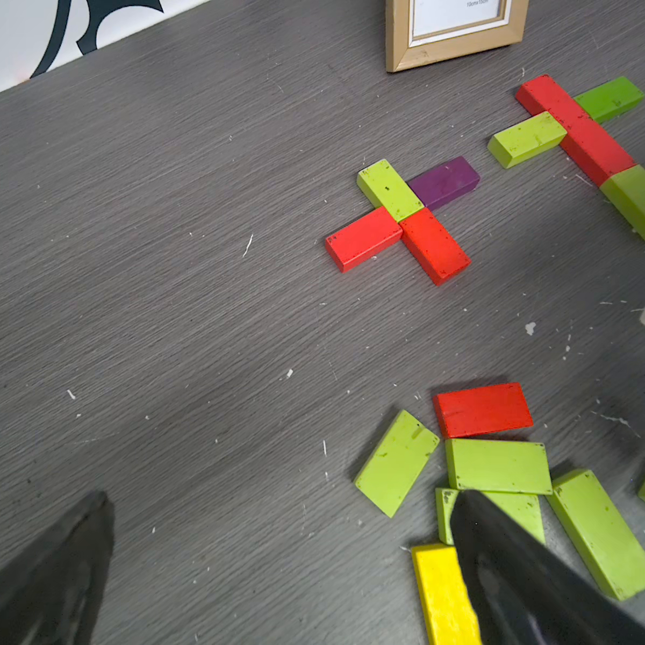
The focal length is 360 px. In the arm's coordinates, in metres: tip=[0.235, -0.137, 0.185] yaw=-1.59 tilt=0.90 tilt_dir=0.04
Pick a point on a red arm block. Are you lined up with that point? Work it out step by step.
Red arm block: pixel (372, 234)
Going straight down, the gripper lands at: (296, 497)
Gap right in the picture ≈ 0.069 m
Gap up in the picture ≈ 0.187 m
Picture right, in the arm's axes = (cos(yaw), sin(yaw)) = (cos(-1.59), sin(-1.59)) = (-0.019, -1.000)
Picture up, in the arm's axes = (-sin(yaw), cos(yaw)) = (1.000, -0.019)
Move = gap right × picture right + gap up × picture up = 0.069 × (-0.019, -1.000) + 0.187 × (1.000, -0.019) = (0.186, -0.073) m
Goal = tip + move = (0.235, -0.137) + (0.186, -0.073) = (0.421, -0.210) m
Length of the move = √(0.186² + (-0.073)²) = 0.200 m
Lined up (within 0.02 m)? 0.200 ≥ 0.02, so no
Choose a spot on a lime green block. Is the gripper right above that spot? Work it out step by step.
Lime green block: pixel (620, 565)
Going straight down, the gripper lands at: (296, 497)
Gap right in the picture ≈ 0.192 m
Gap up in the picture ≈ -0.035 m
Picture right, in the arm's axes = (cos(yaw), sin(yaw)) = (cos(-1.59), sin(-1.59)) = (-0.019, -1.000)
Picture up, in the arm's axes = (-sin(yaw), cos(yaw)) = (1.000, -0.019)
Move = gap right × picture right + gap up × picture up = 0.192 × (-0.019, -1.000) + (-0.035) × (1.000, -0.019) = (-0.039, -0.191) m
Goal = tip + move = (0.235, -0.137) + (-0.039, -0.191) = (0.196, -0.328) m
Length of the move = √((-0.039)² + (-0.191)²) = 0.195 m
Lined up (within 0.02 m)? 0.195 ≥ 0.02, so no
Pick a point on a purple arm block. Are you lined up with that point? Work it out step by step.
Purple arm block: pixel (451, 180)
Going straight down, the gripper lands at: (296, 497)
Gap right in the picture ≈ 0.143 m
Gap up in the picture ≈ 0.235 m
Picture right, in the arm's axes = (cos(yaw), sin(yaw)) = (cos(-1.59), sin(-1.59)) = (-0.019, -1.000)
Picture up, in the arm's axes = (-sin(yaw), cos(yaw)) = (1.000, -0.019)
Move = gap right × picture right + gap up × picture up = 0.143 × (-0.019, -1.000) + 0.235 × (1.000, -0.019) = (0.232, -0.147) m
Goal = tip + move = (0.235, -0.137) + (0.232, -0.147) = (0.467, -0.284) m
Length of the move = √(0.232² + (-0.147)²) = 0.275 m
Lined up (within 0.02 m)? 0.275 ≥ 0.02, so no
